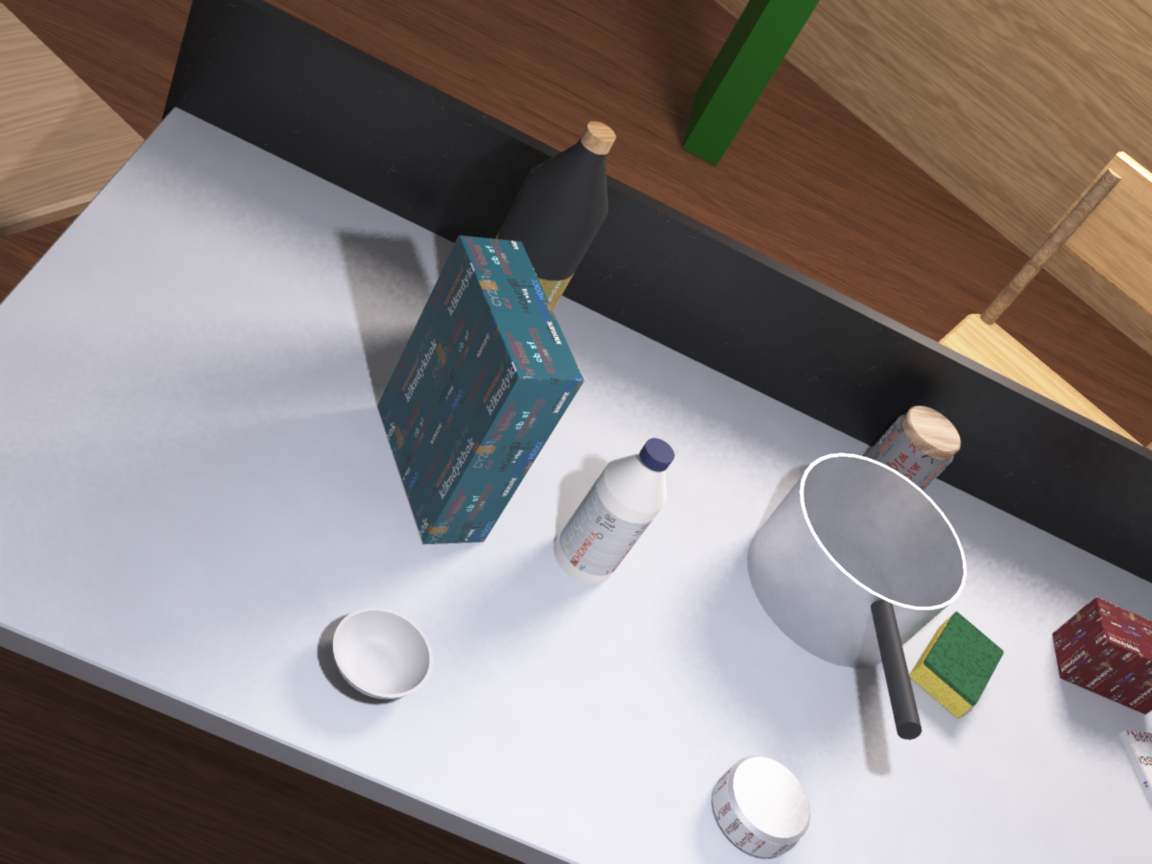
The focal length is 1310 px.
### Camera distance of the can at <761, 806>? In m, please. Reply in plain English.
The can at <761, 806> sits about 1.16 metres away.

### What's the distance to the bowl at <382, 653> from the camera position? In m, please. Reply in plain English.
Estimated at 1.13 metres.

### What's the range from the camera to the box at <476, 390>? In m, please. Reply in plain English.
Close to 1.15 metres.

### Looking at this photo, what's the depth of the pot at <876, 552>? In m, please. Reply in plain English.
1.49 metres or so.

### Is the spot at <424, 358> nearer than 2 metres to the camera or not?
yes

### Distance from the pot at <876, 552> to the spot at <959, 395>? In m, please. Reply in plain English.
It's about 0.23 metres.

